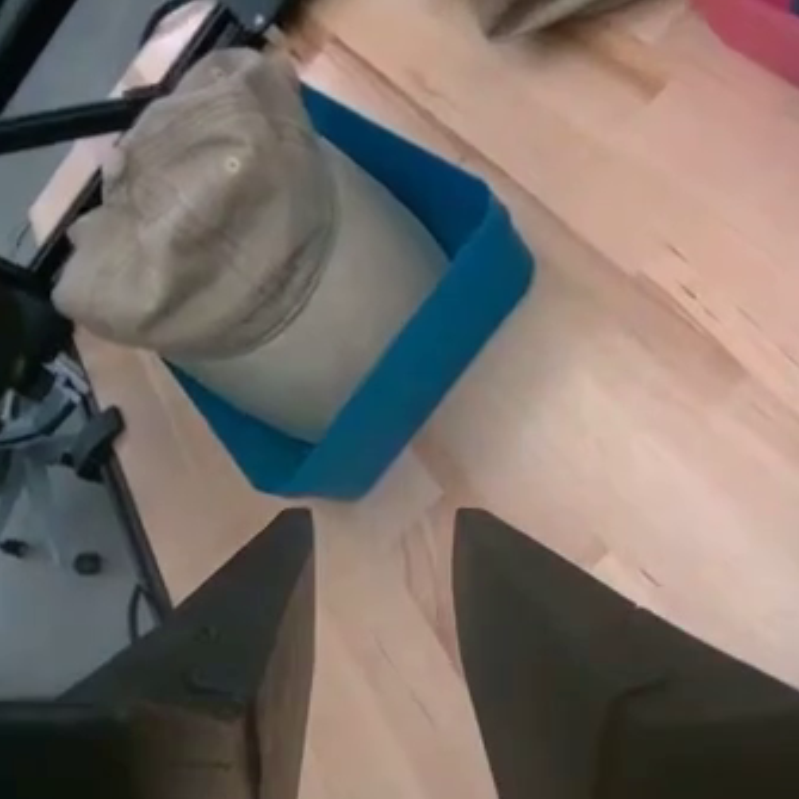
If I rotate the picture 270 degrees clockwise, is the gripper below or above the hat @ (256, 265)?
Above.
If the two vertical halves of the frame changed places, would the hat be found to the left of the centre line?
No.
